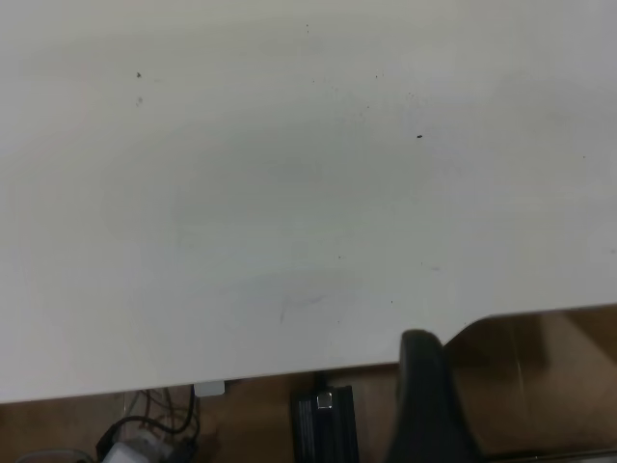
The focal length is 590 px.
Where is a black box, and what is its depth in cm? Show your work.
Location: (322, 423)
Endpoints: (293, 428), (355, 424)
Size in pixels = sqrt((355 - 293)**2 + (428 - 424)**2) = 62 px
True size ~ 12.8 cm
Depth = focal length * true size / size in pixels = 590 * 12.8 / 62 = 121.8 cm
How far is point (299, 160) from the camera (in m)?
0.431
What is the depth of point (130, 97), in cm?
44.1
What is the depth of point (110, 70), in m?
0.445
